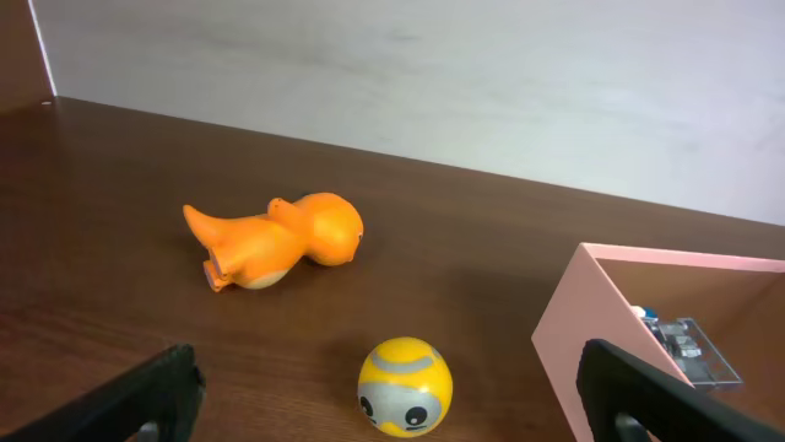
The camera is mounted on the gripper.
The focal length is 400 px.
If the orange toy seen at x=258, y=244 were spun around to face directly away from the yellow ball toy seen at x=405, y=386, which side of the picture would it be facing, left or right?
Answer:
Left.
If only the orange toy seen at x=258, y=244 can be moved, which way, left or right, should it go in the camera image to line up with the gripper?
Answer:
Right.
